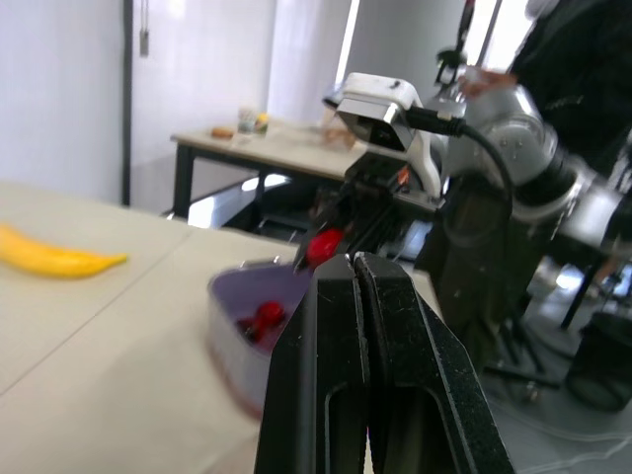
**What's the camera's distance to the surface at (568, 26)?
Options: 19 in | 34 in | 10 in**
34 in

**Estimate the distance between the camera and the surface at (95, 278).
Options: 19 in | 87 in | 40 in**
19 in

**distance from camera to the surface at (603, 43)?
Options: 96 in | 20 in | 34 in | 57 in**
34 in

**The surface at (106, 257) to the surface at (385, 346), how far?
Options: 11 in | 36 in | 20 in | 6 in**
20 in

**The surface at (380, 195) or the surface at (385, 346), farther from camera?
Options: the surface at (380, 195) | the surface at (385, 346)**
the surface at (380, 195)

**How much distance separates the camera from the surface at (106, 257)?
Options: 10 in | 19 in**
19 in

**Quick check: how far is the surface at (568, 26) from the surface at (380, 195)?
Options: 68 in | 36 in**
36 in

